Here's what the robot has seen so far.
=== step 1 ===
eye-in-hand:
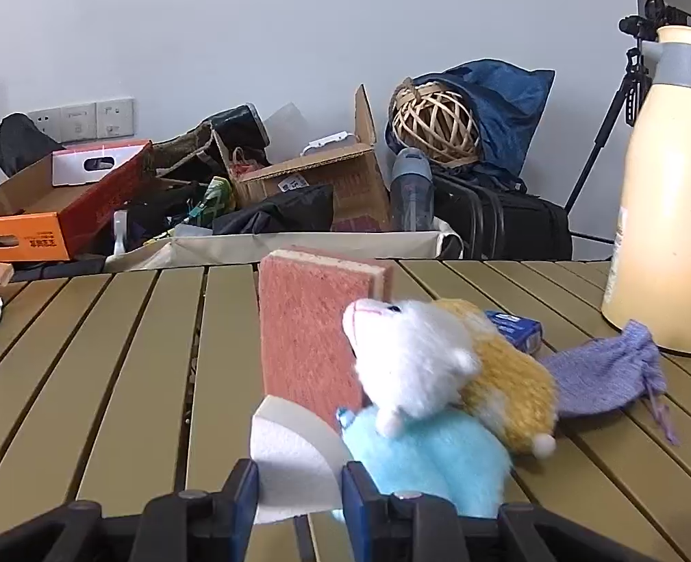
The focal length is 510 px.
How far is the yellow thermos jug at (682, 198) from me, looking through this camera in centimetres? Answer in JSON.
{"result_cm": 39.1}
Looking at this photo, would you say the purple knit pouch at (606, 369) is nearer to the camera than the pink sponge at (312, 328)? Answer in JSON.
{"result": false}
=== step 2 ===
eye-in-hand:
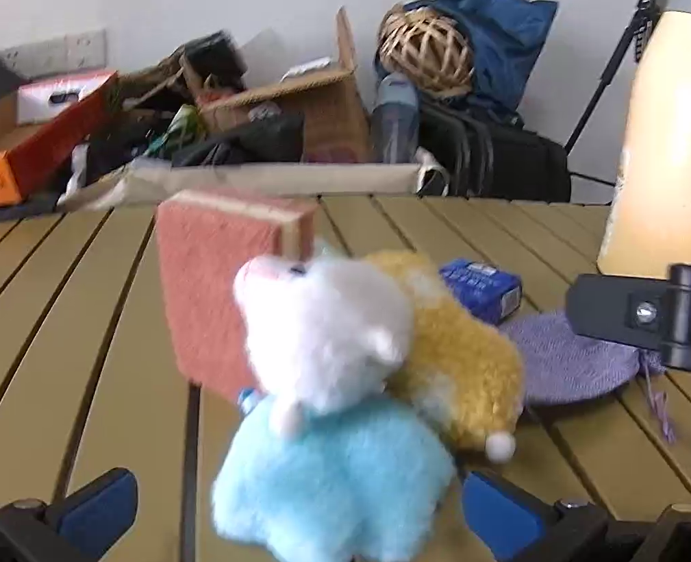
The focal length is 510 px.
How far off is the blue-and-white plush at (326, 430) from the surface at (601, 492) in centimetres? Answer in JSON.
{"result_cm": 13.6}
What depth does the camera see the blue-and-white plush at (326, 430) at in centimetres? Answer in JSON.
{"result_cm": 17.8}
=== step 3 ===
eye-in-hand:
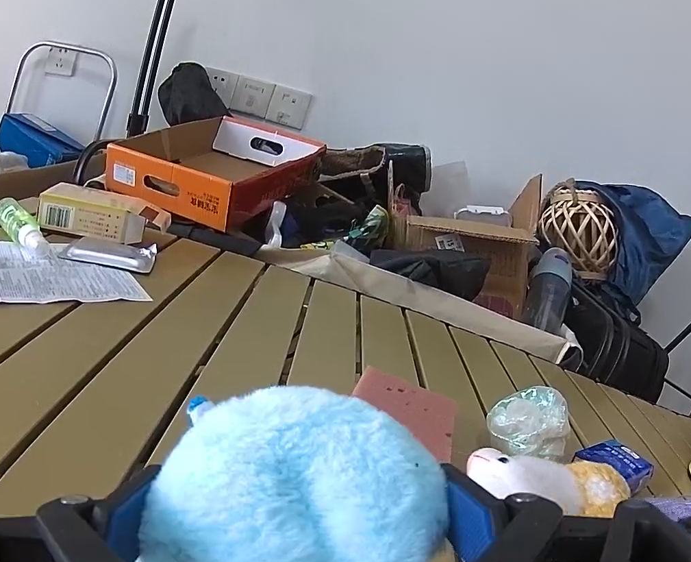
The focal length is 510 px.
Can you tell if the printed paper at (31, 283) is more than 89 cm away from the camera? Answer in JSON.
{"result": false}
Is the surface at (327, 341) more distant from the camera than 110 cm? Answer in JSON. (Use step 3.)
{"result": false}
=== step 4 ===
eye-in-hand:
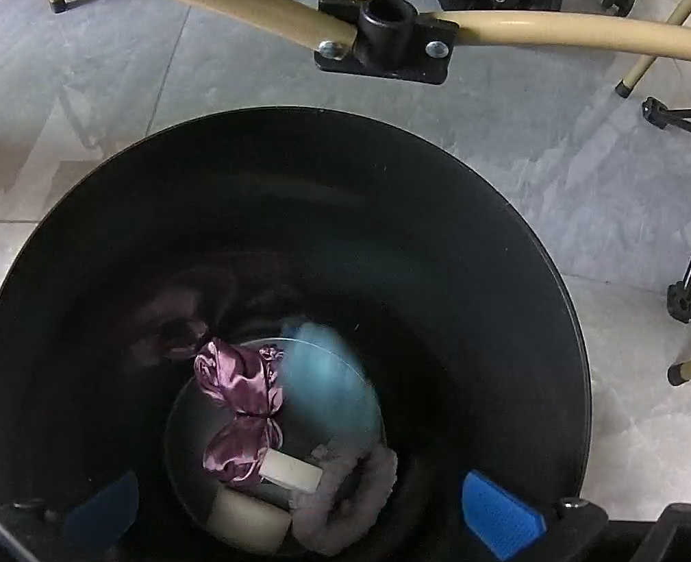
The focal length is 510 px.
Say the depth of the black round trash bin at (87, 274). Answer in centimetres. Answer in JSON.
{"result_cm": 19.7}
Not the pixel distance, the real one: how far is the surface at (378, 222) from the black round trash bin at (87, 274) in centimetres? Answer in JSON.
{"result_cm": 13.5}
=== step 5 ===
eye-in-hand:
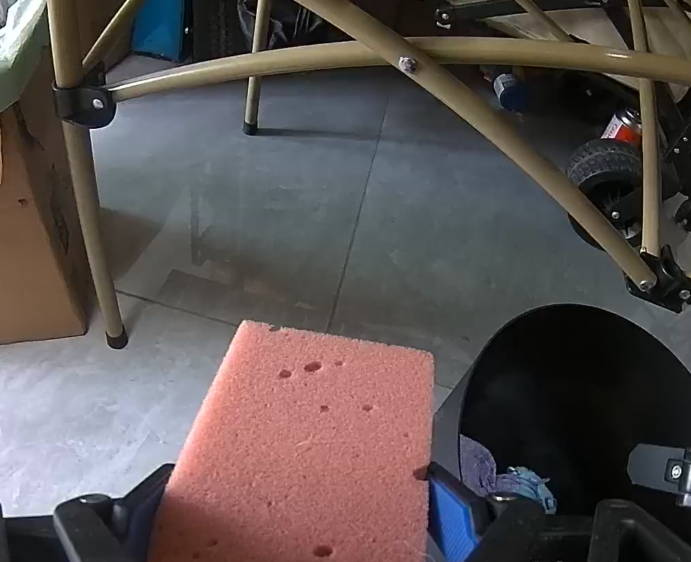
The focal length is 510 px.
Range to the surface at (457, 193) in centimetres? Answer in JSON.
{"result_cm": 80.6}
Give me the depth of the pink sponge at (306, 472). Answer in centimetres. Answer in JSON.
{"result_cm": 12.2}
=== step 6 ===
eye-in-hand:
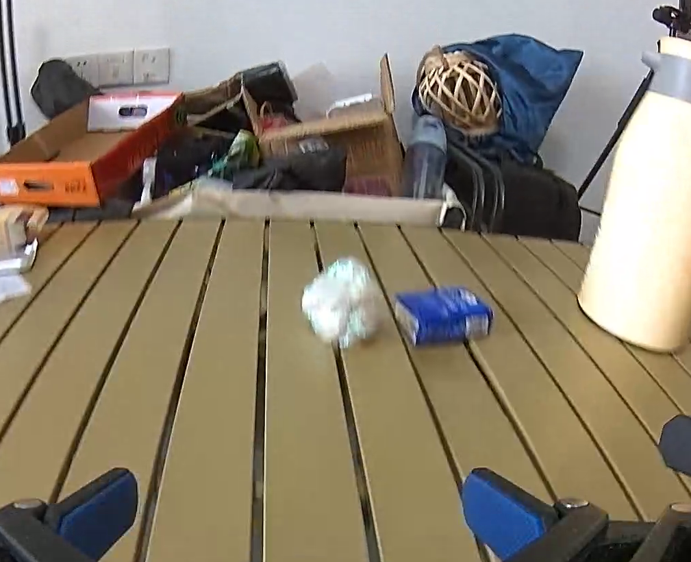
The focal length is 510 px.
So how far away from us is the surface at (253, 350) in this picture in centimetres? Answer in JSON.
{"result_cm": 40.2}
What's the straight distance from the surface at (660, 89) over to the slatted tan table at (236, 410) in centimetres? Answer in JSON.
{"result_cm": 48.7}
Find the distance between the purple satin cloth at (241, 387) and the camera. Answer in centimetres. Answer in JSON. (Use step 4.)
{"result_cm": 36.7}
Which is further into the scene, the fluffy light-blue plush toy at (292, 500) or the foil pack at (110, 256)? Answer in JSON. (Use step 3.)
{"result": "foil pack"}
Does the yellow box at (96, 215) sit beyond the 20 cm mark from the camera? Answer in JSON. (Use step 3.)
{"result": true}
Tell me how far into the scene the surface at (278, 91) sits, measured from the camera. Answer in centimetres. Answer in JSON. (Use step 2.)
{"result_cm": 64.7}
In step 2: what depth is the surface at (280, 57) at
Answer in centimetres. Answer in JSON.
{"result_cm": 91.7}
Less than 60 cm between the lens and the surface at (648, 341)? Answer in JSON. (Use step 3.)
{"result": false}
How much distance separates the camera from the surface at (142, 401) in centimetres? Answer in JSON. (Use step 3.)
{"result_cm": 28.8}
